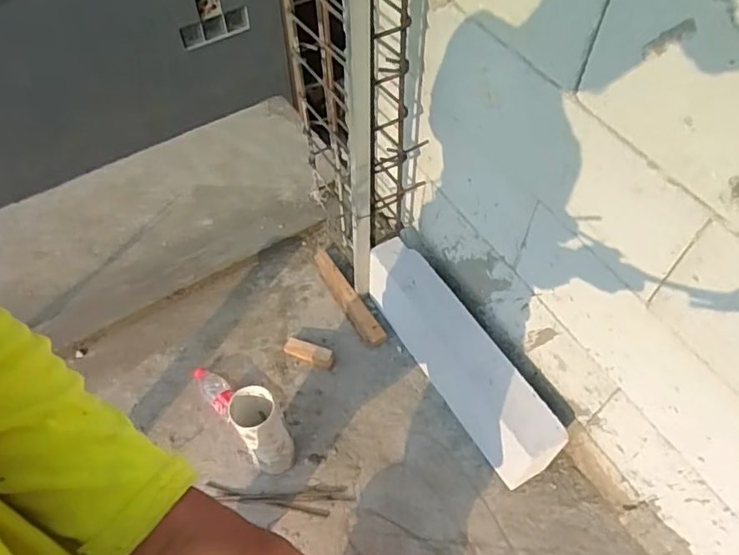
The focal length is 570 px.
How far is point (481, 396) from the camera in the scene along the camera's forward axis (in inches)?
52.04

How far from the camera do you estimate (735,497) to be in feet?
2.870

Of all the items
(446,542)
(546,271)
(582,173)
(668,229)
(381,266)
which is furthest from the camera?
(381,266)

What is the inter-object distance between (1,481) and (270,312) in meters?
1.270

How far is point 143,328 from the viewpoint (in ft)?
5.044

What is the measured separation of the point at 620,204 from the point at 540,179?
0.559ft

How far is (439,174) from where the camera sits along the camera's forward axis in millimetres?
1280

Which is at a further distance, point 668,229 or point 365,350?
point 365,350

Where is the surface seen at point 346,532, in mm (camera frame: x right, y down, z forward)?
(-50, 555, 1213)

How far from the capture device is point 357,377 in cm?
142.3

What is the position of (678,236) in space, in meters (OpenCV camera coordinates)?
(0.399, -0.052, 0.753)

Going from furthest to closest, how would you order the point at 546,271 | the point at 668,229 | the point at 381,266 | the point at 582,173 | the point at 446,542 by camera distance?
the point at 381,266
the point at 446,542
the point at 546,271
the point at 582,173
the point at 668,229

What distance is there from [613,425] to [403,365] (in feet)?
1.722

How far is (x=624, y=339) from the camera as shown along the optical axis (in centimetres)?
94.2

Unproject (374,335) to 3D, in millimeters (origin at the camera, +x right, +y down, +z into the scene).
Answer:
(11, 154, 1489)

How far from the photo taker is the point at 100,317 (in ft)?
5.009

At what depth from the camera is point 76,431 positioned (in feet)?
0.977

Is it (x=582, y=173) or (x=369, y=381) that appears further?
(x=369, y=381)

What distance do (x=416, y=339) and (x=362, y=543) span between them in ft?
1.611

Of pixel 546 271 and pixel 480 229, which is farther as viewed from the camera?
pixel 480 229

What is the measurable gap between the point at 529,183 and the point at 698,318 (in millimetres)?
348

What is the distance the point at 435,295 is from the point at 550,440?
420 millimetres

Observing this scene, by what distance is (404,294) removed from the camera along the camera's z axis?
4.590ft
